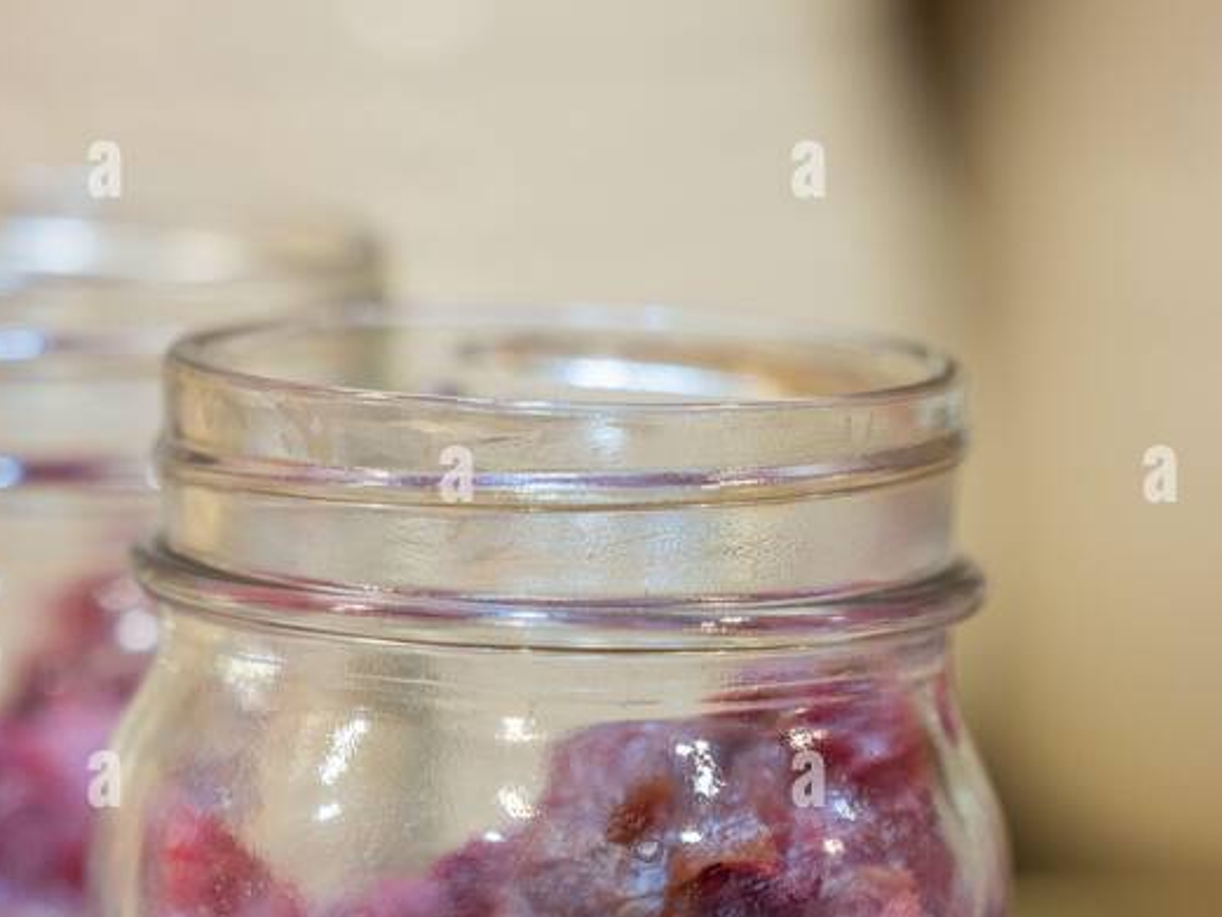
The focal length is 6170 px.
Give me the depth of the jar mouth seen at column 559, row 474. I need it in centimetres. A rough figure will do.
around 51 centimetres
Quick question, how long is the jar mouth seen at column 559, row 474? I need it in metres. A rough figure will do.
around 0.07 metres
